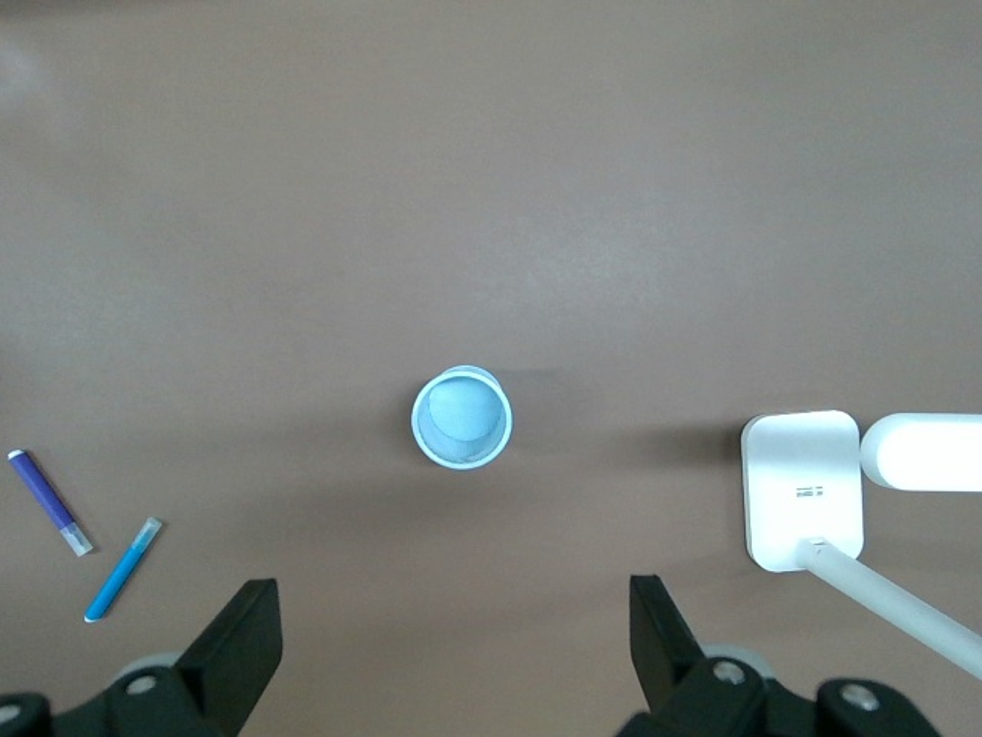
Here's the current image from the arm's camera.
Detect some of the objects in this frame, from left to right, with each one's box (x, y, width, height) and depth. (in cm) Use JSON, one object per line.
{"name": "purple marker", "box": [8, 450, 84, 106], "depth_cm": 63.2}
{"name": "blue marker", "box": [84, 517, 79, 106], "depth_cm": 64.2}
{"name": "light blue cup", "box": [411, 365, 101, 105], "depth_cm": 62.6}
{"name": "white desk lamp", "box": [743, 411, 239, 268], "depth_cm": 61.5}

